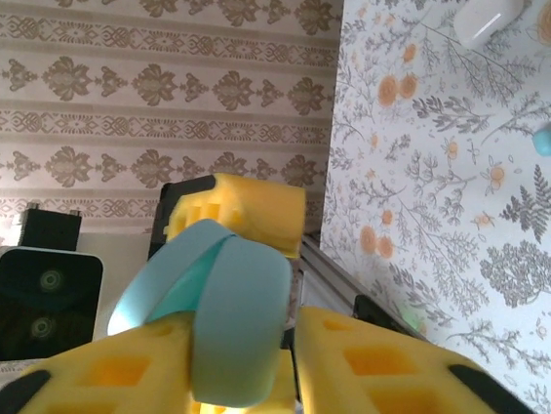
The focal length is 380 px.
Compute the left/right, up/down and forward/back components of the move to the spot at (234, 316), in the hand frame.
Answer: 0 centimeters to the left, 1 centimeter up and 1 centimeter back
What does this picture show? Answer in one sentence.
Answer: A yellow gripper holds a smooth pale blue object in front of a surface with grey leaves and orange flowers, with a brown patterned backdrop beside it.
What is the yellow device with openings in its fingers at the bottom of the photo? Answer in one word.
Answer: Gripper
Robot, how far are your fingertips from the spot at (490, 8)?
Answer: 36 centimeters
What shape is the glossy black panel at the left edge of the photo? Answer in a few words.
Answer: A rectangle with rounded corners
